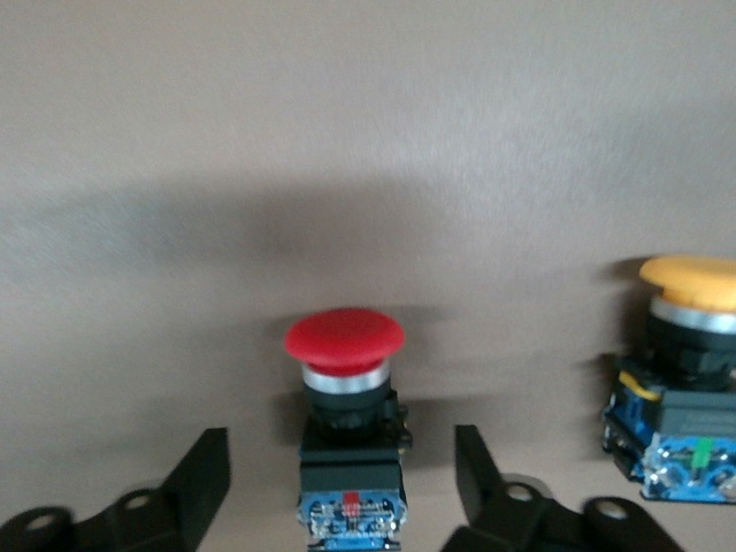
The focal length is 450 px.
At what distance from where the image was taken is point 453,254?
16.0cm

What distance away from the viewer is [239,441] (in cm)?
17.4

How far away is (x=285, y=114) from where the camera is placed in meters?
0.152

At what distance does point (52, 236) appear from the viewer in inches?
6.29

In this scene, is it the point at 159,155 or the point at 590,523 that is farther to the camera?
the point at 159,155

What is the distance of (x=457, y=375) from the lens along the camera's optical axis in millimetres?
169

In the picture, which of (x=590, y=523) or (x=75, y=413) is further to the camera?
(x=75, y=413)

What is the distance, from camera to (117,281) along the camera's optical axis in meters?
0.163

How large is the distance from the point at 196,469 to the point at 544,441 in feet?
0.416

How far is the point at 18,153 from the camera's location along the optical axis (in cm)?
15.4

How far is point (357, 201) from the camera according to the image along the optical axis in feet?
0.515

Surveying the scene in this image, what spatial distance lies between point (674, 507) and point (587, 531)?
114 millimetres

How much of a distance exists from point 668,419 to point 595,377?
0.031 m

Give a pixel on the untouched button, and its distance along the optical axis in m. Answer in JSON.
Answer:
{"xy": [344, 340], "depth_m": 0.140}

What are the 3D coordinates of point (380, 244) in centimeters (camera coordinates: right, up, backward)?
(0.3, 1.2, -16.0)

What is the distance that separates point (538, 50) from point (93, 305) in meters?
0.182

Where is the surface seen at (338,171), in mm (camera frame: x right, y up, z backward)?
(-11, 37, -155)

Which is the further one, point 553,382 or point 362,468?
point 553,382
